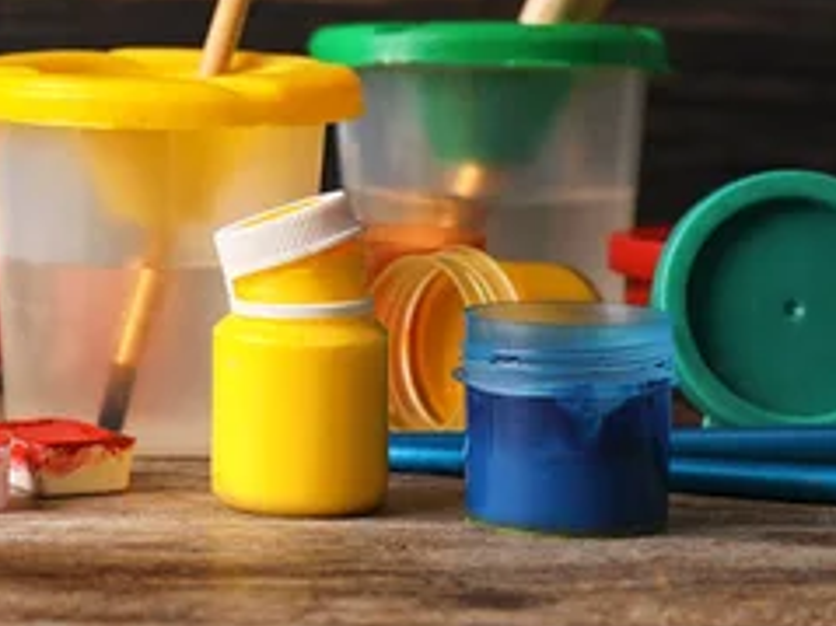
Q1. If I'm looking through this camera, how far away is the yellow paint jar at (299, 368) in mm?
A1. 846

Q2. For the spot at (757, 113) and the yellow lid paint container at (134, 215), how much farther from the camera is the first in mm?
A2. 236

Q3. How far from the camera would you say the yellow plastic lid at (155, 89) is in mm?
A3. 888

